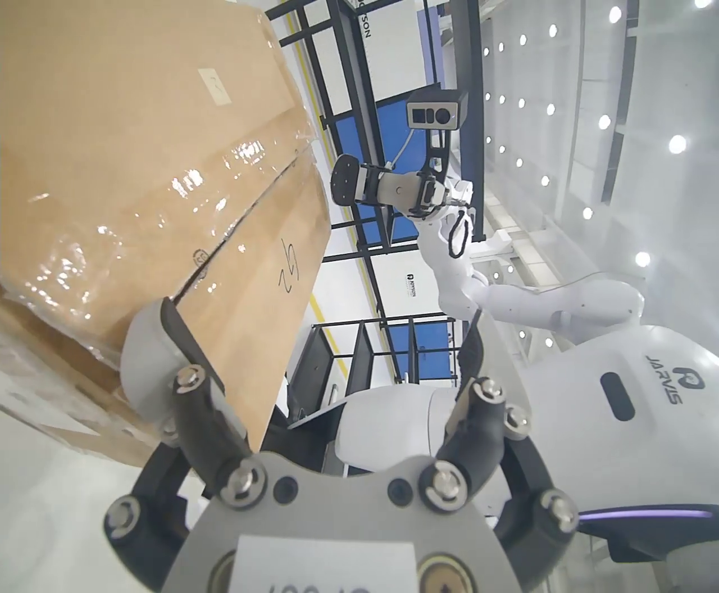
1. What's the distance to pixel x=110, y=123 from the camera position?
10 cm
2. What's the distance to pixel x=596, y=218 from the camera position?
375 cm
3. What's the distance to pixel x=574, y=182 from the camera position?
405 cm
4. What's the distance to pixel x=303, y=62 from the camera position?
234 cm
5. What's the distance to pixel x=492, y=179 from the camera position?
545 cm
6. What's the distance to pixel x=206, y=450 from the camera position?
6 cm
